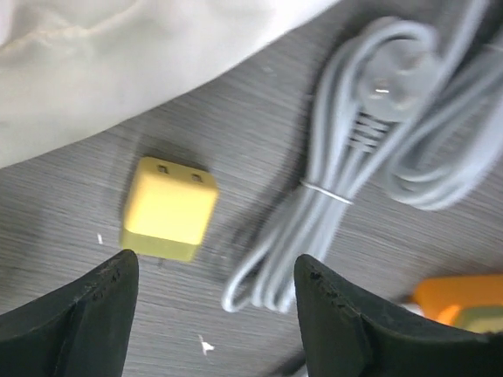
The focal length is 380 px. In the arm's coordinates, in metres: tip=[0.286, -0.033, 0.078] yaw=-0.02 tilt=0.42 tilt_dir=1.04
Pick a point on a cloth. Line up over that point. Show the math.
Cloth: pixel (25, 79)
Where the gripper would land: (196, 205)
Gap right in the image ≈ -0.057 m
Gap up in the image ≈ 0.067 m
Image right, in the arm's axes = (cos(yaw), sin(yaw)) = (cos(-0.02), sin(-0.02)) = (1.000, -0.020)
Image up, in the arm's axes = (-sin(yaw), cos(yaw)) = (0.020, 1.000)
Move = gap right · image right + gap up · image up = -0.057 · (1.000, -0.020) + 0.067 · (0.020, 1.000) = (-0.056, 0.068) m
Goal = tip + move = (0.286, -0.033) + (-0.056, 0.068) = (0.230, 0.035) m
Distance to move = √((-0.056)² + 0.068²) = 0.088 m
Lined up already (within 0.02 m)? 0.088 ≥ 0.02, so no
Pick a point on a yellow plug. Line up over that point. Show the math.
Yellow plug: pixel (169, 209)
Where the gripper would land: (196, 205)
Gap right in the image ≈ -0.013 m
Gap up in the image ≈ 0.000 m
Image right, in the arm's axes = (cos(yaw), sin(yaw)) = (cos(-0.02), sin(-0.02)) = (1.000, -0.020)
Image up, in the arm's axes = (-sin(yaw), cos(yaw)) = (0.020, 1.000)
Move = gap right · image right + gap up · image up = -0.013 · (1.000, -0.020) + 0.000 · (0.020, 1.000) = (-0.013, 0.000) m
Goal = tip + move = (0.286, -0.033) + (-0.013, 0.000) = (0.273, -0.033) m
Distance to move = √((-0.013)² + 0.000²) = 0.013 m
Lined up already (within 0.02 m)? 0.013 < 0.02, so yes
